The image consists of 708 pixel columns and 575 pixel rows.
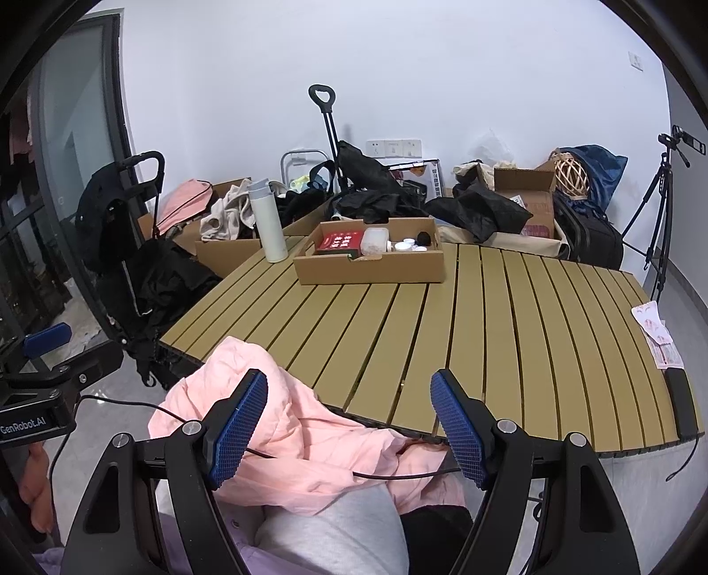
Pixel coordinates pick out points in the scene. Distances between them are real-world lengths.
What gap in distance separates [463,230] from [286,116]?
106.5 cm

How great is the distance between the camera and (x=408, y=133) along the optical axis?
3.285ft

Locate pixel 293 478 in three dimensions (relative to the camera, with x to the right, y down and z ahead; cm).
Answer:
(-5.2, 16.5, 21.0)

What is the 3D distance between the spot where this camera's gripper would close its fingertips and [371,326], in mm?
332

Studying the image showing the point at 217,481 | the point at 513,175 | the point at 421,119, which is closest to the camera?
the point at 217,481

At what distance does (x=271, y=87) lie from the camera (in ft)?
3.438

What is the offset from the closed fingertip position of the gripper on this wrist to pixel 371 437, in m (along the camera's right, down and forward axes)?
(0.023, 0.116, 0.144)

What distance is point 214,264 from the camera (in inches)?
39.30

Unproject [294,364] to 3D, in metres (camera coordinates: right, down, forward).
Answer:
(-0.086, 0.101, 0.413)

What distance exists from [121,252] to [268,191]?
703 millimetres

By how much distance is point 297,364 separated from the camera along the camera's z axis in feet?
1.351

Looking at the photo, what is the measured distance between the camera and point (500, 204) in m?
0.591

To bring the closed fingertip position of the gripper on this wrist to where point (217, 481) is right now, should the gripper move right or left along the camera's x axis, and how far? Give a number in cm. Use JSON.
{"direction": "left", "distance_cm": 4.1}

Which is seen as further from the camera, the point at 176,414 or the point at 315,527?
the point at 176,414

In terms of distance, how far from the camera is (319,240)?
2.345 ft

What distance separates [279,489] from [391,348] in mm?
268

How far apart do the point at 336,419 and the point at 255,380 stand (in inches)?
8.98

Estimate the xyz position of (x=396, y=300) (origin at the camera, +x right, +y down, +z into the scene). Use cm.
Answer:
(8.9, 0.2, 50.9)

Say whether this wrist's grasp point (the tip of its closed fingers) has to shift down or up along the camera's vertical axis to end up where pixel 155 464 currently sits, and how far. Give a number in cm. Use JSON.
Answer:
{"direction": "down", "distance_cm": 1.7}

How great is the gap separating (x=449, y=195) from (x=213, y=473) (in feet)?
3.961

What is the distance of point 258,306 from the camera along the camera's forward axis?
55.8cm

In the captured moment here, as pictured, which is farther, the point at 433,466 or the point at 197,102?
the point at 197,102

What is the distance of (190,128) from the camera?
1304 mm

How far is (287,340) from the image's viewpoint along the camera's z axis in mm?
461

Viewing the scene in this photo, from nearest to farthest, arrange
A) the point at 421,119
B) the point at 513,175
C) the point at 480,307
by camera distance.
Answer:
the point at 480,307 < the point at 513,175 < the point at 421,119

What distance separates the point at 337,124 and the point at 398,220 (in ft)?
2.478

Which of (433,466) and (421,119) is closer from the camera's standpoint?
(433,466)
